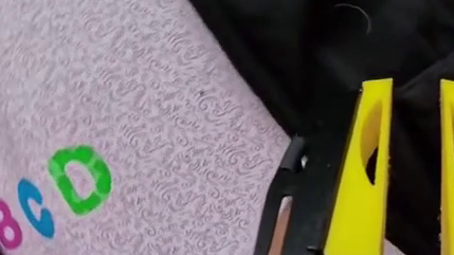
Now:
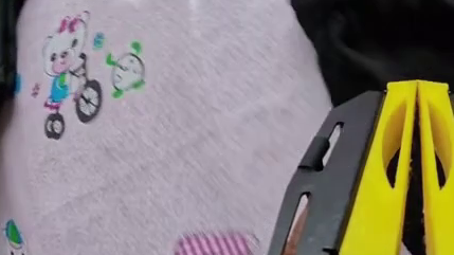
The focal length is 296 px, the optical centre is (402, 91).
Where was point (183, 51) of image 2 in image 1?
out of view
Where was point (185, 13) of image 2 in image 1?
out of view
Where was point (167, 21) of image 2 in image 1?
out of view
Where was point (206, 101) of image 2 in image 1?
out of view
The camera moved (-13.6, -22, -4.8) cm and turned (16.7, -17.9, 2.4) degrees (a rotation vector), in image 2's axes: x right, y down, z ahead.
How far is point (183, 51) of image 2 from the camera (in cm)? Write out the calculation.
Same point in image 1: out of view, so can't triangulate
Depth by eye ≈ 26.9 cm
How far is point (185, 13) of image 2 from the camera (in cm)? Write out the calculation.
Same point in image 1: out of view, so can't triangulate
Depth by eye ≈ 28.1 cm
